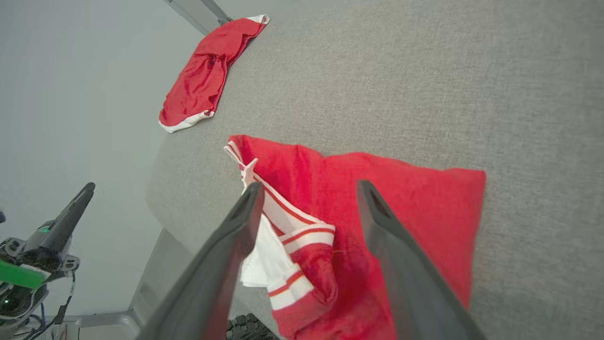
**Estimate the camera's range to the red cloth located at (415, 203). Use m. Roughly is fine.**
0.16 m

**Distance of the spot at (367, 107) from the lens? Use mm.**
230 mm

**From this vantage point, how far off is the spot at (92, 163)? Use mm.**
738 mm

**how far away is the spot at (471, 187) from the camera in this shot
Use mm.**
149 mm

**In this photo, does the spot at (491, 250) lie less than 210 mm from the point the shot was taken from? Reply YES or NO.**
YES

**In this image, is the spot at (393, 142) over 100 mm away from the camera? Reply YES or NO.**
YES

